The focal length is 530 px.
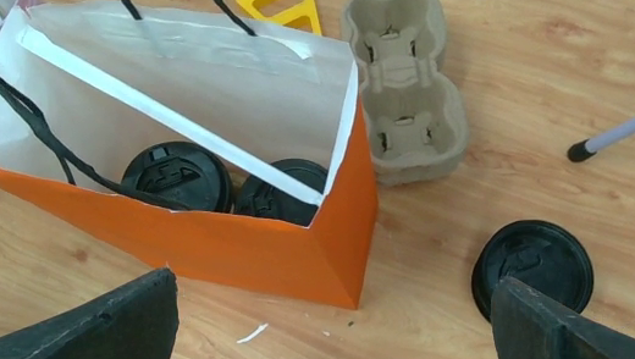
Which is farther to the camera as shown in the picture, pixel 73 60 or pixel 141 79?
pixel 141 79

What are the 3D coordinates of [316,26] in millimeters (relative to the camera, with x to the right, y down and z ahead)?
(1, -177, 625)

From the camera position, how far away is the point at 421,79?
51.8cm

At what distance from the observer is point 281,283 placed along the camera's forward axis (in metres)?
0.435

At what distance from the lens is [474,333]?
0.471m

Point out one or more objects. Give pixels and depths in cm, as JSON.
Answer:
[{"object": "pulp cup carrier", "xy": [401, 87], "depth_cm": 50.9}]

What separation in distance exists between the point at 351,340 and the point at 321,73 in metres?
0.272

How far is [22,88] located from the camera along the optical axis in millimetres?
347

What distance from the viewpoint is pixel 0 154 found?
333mm

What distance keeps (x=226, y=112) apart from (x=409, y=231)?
0.224m

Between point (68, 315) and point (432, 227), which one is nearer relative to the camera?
point (68, 315)

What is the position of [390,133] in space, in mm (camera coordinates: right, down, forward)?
(74, -46, 530)

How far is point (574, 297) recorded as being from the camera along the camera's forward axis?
410 mm

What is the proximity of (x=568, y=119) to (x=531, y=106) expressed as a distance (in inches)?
1.58

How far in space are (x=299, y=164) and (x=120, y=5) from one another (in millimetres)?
166

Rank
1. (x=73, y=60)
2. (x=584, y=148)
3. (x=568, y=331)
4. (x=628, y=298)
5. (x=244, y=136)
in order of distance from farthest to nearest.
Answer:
(x=584, y=148), (x=628, y=298), (x=244, y=136), (x=73, y=60), (x=568, y=331)

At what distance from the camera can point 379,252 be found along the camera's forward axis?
1.702 feet

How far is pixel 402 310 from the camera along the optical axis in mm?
491
